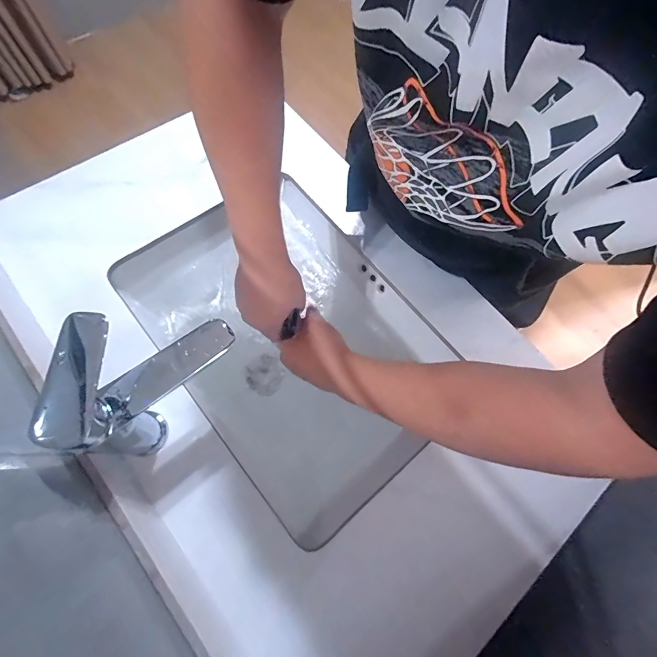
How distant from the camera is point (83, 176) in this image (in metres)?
0.506

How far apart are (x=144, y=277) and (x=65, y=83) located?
1836 mm

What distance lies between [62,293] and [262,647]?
49.4cm

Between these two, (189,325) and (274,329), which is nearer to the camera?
(274,329)

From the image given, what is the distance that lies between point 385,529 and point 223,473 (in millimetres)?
202

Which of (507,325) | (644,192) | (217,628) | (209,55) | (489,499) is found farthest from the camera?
(507,325)

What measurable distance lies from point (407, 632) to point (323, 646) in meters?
0.089

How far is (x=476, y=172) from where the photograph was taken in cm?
26.1

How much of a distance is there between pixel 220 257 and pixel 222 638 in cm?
48.1

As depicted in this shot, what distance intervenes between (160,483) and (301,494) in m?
0.175

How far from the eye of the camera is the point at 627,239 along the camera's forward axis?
19.3cm

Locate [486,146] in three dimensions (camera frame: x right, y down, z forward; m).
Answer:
(0.111, -0.128, 0.246)

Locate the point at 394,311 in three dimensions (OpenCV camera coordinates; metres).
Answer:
(0.101, -0.026, 0.534)

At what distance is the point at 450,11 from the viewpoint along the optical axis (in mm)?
200

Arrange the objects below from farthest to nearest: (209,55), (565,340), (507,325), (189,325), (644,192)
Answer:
(565,340) → (189,325) → (507,325) → (209,55) → (644,192)

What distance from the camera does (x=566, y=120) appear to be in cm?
19.8

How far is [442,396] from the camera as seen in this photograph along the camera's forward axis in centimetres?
29.2

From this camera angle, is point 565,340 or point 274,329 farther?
point 565,340

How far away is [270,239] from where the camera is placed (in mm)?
381

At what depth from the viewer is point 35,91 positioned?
1529 millimetres

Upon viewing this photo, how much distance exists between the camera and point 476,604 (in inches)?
14.73

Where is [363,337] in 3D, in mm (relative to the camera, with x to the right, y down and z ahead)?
(55, 14, 542)

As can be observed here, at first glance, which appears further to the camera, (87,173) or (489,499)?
(87,173)
